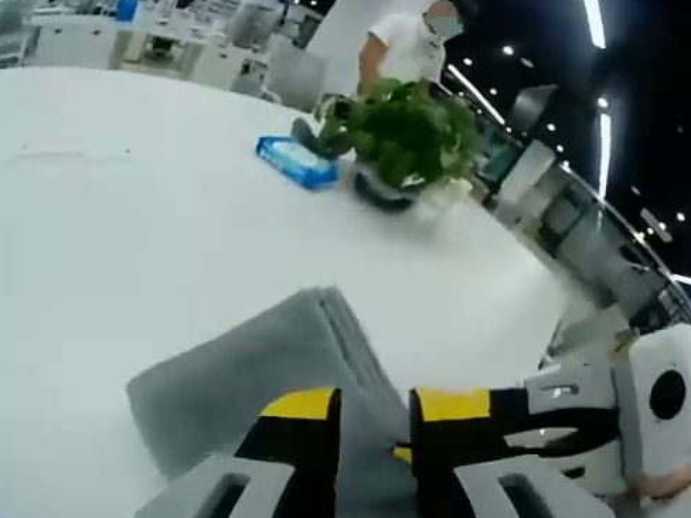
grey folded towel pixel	(237, 380)
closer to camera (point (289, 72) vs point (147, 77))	point (147, 77)
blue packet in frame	YES
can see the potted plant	YES
